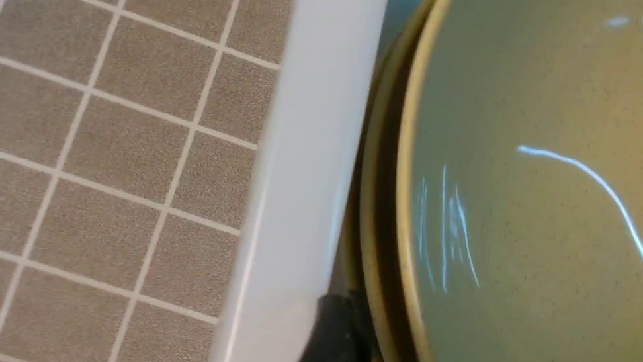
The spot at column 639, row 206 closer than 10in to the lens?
yes

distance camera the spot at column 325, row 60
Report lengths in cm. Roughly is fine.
13

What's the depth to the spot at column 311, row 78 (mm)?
132

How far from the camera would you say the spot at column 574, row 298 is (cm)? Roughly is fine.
18

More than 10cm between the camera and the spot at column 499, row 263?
yes

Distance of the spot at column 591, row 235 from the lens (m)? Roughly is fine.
0.19

